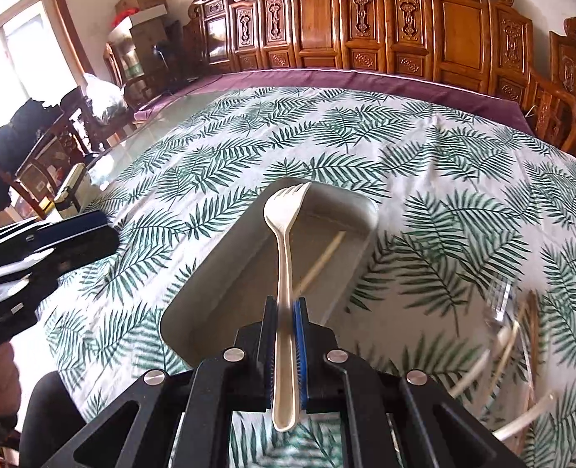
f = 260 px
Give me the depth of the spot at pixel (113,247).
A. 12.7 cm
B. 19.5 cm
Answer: A
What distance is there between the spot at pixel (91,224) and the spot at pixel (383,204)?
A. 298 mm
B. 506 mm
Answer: A
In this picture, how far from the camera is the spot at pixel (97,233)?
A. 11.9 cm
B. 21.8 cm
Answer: A
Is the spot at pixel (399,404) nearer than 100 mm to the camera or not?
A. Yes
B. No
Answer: A
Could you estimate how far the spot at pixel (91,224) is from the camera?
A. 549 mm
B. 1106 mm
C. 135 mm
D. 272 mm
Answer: C
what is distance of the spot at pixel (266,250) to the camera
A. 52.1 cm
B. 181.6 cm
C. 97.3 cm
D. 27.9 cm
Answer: D
